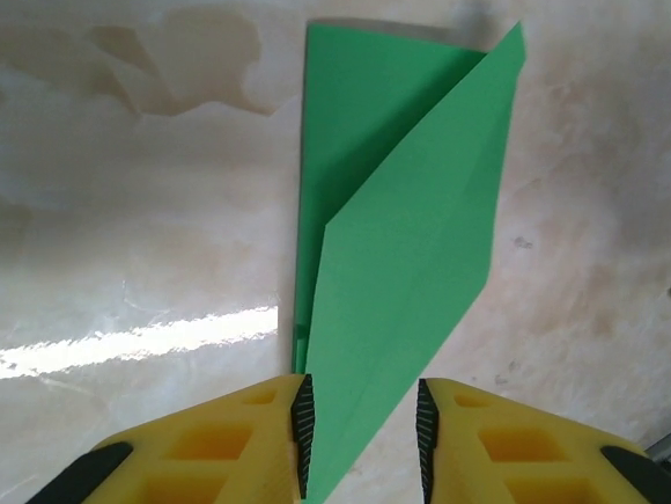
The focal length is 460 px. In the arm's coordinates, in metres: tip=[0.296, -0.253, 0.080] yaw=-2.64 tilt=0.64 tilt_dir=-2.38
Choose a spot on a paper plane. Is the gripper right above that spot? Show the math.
Paper plane: pixel (405, 240)
Where the gripper would land: (248, 291)
Error right in the image ≈ 0.053 m
Error up in the image ≈ 0.011 m
Image right, in the arm's axes = (cos(yaw), sin(yaw)) = (cos(-2.64), sin(-2.64)) = (-0.877, -0.481)
Image up, in the arm's axes = (-sin(yaw), cos(yaw)) = (0.481, -0.877)
Move = error right × image right + error up × image up = 0.053 × (-0.877, -0.481) + 0.011 × (0.481, -0.877) = (-0.041, -0.035) m
Target = tip + move = (0.296, -0.253) + (-0.041, -0.035) = (0.255, -0.288) m
Distance to move = √((-0.041)² + (-0.035)²) = 0.054 m
Lined up (within 0.02 m)? 0.054 ≥ 0.02, so no
